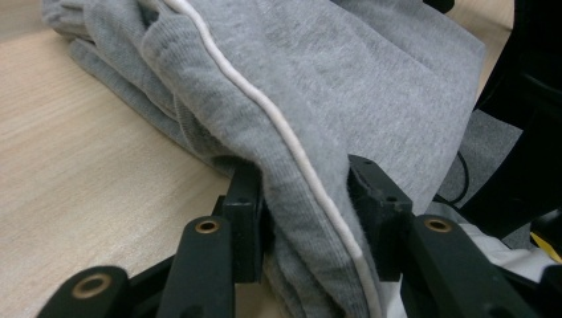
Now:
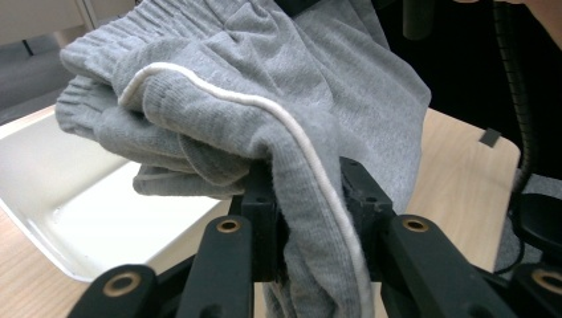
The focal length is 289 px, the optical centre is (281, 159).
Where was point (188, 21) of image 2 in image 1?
out of view
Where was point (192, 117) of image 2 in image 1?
moved
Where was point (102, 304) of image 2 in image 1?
on the gripper
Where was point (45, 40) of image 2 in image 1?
out of view
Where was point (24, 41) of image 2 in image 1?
out of view
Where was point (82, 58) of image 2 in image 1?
out of view
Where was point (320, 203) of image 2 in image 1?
moved
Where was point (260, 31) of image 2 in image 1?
out of view
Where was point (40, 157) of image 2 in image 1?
out of view
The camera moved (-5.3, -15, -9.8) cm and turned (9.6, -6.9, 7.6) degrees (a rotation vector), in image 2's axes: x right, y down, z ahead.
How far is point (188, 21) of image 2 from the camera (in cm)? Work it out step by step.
In image 1: out of view, so can't triangulate
Depth: about 14.3 cm
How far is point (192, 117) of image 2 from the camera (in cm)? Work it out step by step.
In image 1: it moved, so can't triangulate
Depth: about 8.4 cm
